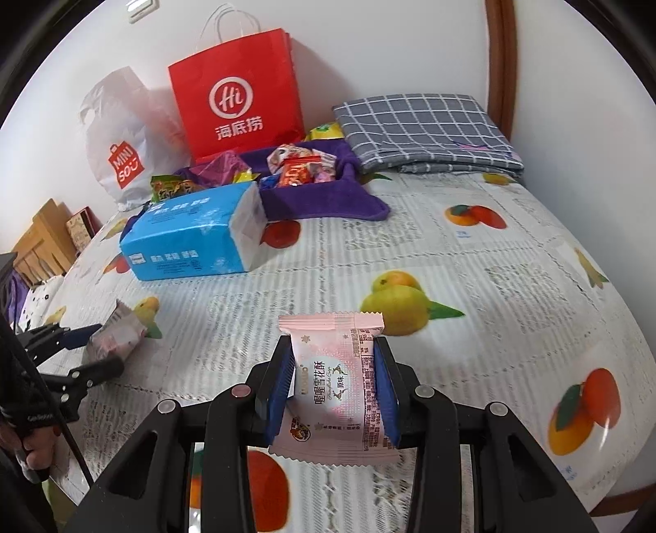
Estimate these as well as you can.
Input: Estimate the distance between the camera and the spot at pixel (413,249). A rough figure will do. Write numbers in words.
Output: Twenty-three centimetres.
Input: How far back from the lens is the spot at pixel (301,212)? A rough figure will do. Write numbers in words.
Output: Twenty-eight centimetres.
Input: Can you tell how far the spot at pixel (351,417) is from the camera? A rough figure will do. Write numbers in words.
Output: Nine centimetres.
